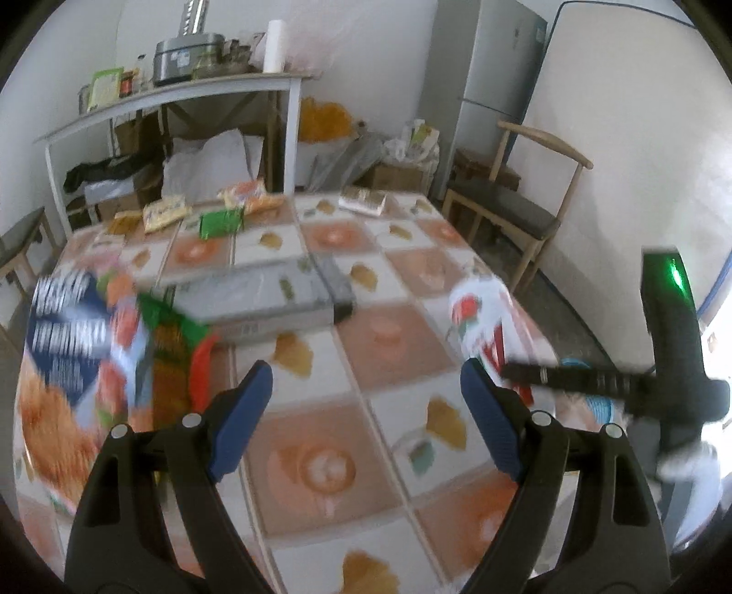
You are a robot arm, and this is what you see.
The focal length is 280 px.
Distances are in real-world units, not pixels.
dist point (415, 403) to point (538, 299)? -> Approximately 125.5 centimetres.
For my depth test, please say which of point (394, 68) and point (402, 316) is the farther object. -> Point (394, 68).
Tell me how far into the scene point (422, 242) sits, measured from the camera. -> Approximately 42.5 centimetres.
